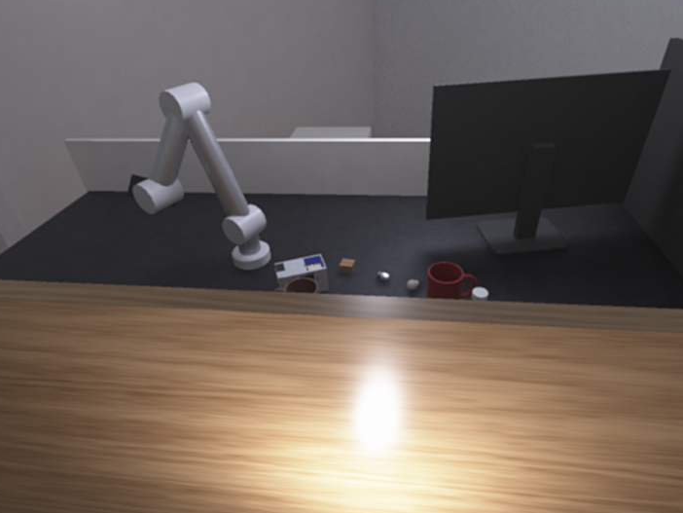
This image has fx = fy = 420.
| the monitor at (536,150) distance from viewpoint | 101.4 centimeters. |
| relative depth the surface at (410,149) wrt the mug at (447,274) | 36.8 centimeters. |
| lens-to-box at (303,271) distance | 101.3 centimeters. |
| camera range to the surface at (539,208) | 111.3 centimeters. |
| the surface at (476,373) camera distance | 26.6 centimeters. |
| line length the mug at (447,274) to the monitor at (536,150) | 38.7 centimeters. |
